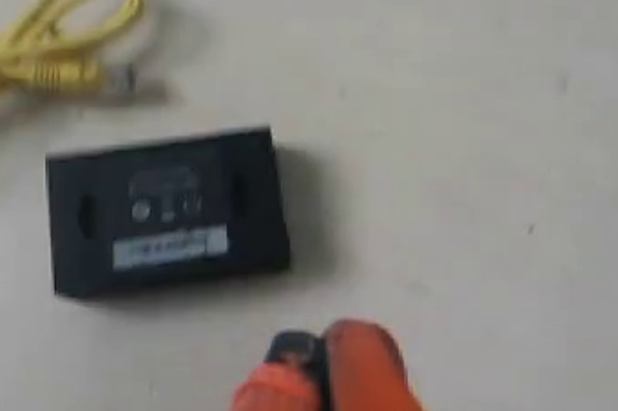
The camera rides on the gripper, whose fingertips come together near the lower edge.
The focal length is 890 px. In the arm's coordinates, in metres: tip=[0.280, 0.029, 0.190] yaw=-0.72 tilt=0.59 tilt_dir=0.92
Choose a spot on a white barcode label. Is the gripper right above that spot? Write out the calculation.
White barcode label: at (196, 243)
Spot straight below the gripper: (344, 379)
Offset right in the image ≈ -0.052 m
Offset up in the image ≈ 0.045 m
Image right, in the arm's axes = (cos(yaw), sin(yaw)) = (cos(-0.72), sin(-0.72)) = (0.752, -0.659)
Image up, in the arm's axes = (-sin(yaw), cos(yaw)) = (0.659, 0.752)
Move = offset right × image right + offset up × image up = -0.052 × (0.752, -0.659) + 0.045 × (0.659, 0.752) = (-0.009, 0.068) m
Target = tip + move = (0.280, 0.029) + (-0.009, 0.068) = (0.271, 0.097) m
Distance to move = √((-0.009)² + 0.068²) = 0.069 m
Lined up (within 0.02 m)? 0.069 ≥ 0.02, so no
